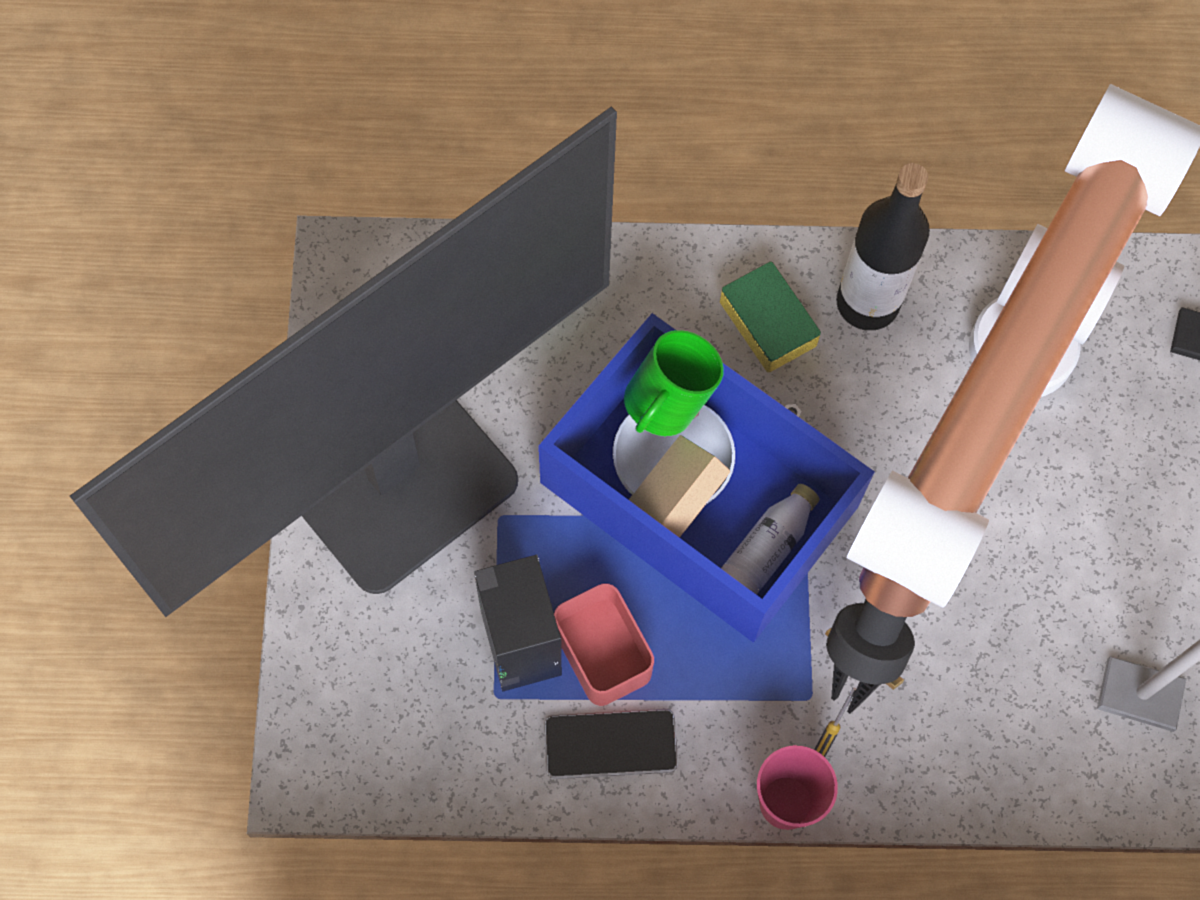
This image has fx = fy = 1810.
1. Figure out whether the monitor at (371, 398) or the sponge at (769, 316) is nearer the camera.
monitor
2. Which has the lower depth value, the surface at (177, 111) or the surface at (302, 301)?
surface at (302, 301)
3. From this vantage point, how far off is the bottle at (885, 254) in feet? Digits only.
6.4
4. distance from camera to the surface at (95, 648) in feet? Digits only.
8.7
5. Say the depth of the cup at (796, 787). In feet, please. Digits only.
6.3
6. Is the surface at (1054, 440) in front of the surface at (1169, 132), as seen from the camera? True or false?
False
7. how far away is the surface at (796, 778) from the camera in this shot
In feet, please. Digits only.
6.3
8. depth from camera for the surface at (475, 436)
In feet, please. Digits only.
6.8
